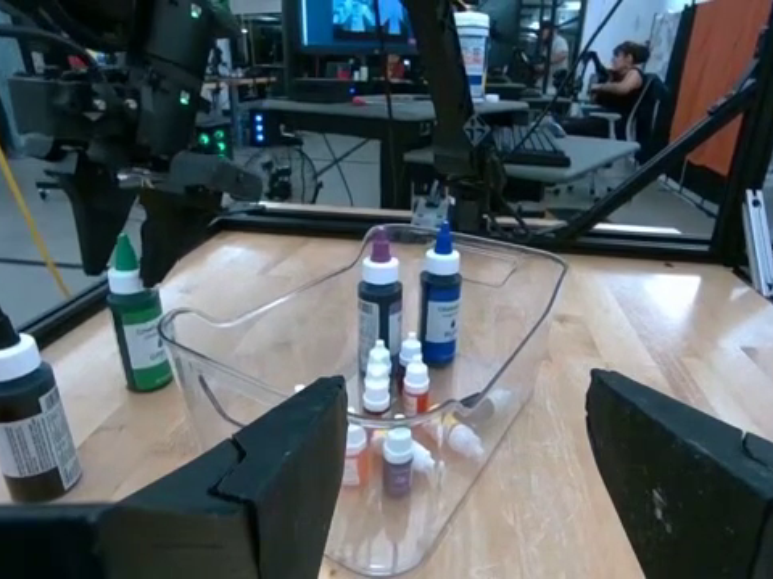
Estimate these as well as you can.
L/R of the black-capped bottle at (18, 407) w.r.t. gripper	left
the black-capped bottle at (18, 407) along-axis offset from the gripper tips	137 mm
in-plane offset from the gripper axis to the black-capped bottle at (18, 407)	219 mm to the left, then 93 mm down
